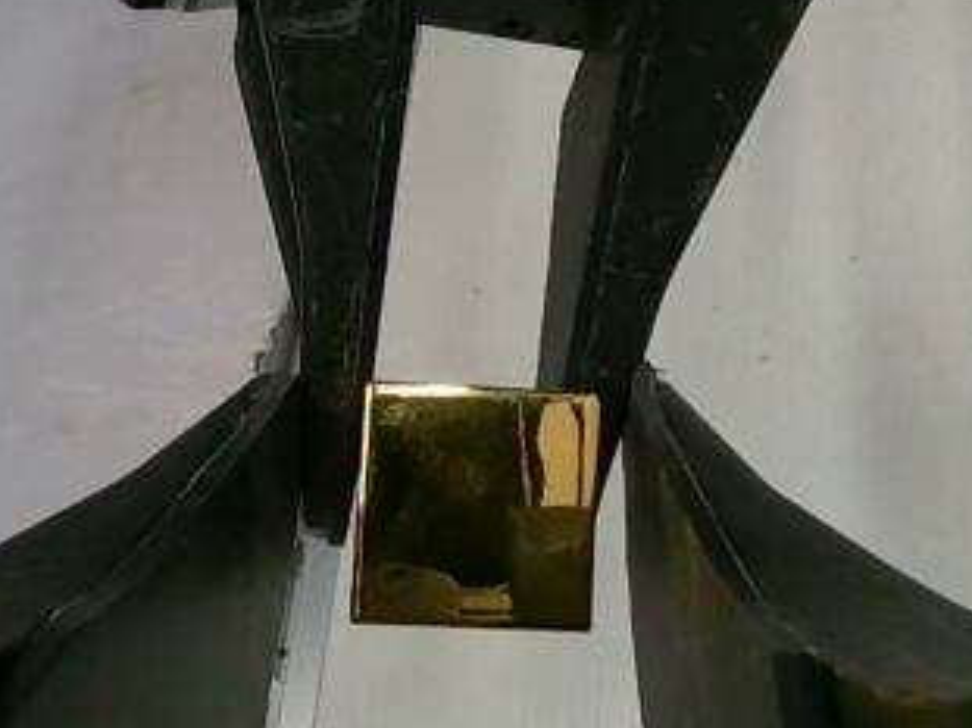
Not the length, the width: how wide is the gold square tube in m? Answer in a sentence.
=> In reality, the gold square tube is 0.027 metres wide.
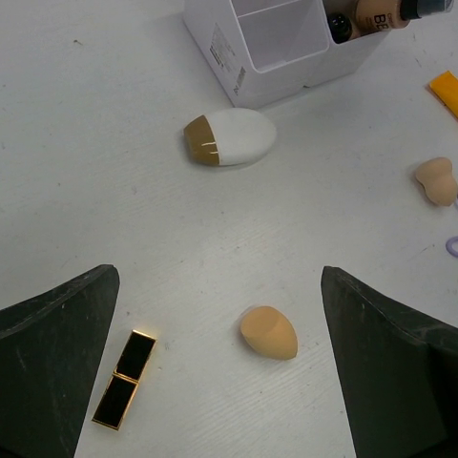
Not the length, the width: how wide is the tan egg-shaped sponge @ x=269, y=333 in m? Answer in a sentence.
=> In reality, the tan egg-shaped sponge @ x=269, y=333 is 0.039 metres wide.
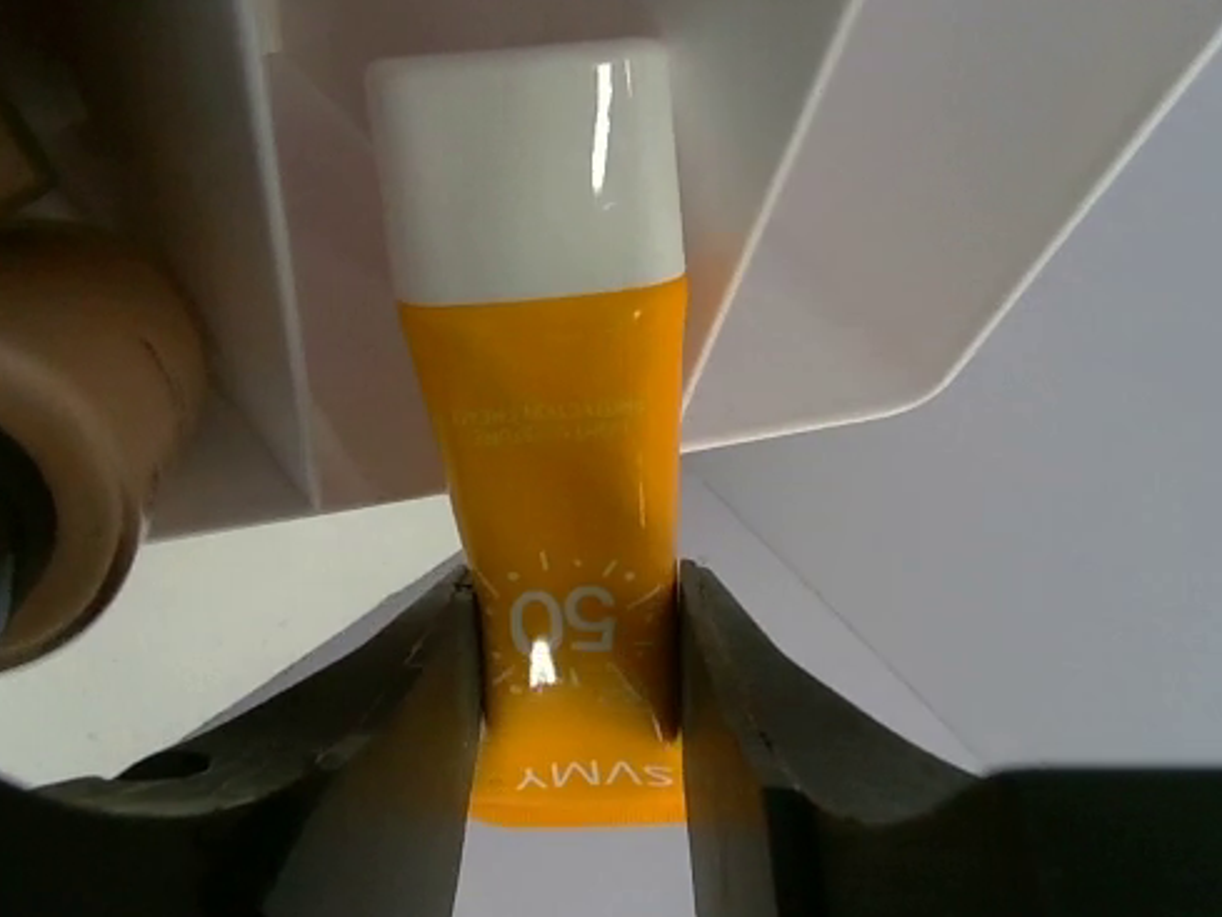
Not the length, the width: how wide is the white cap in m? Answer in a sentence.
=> In reality, the white cap is 0.032 metres wide.
